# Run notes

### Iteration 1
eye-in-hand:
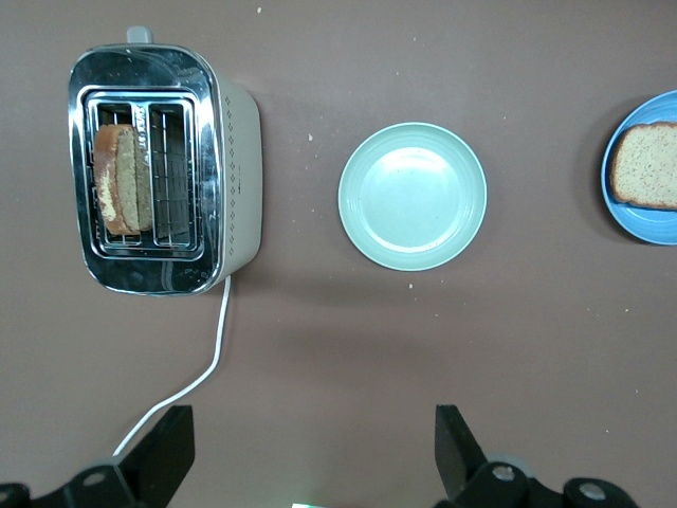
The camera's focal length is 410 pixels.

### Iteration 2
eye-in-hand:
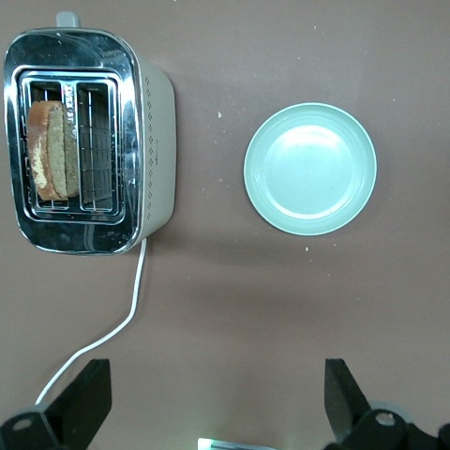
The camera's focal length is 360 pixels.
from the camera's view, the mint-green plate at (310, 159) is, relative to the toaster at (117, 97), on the right.
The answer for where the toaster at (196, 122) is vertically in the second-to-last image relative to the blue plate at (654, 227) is up.
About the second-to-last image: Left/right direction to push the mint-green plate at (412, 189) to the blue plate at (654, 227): right.
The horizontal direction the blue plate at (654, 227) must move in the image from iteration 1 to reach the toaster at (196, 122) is left.
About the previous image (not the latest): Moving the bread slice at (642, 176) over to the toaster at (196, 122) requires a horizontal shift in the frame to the left.
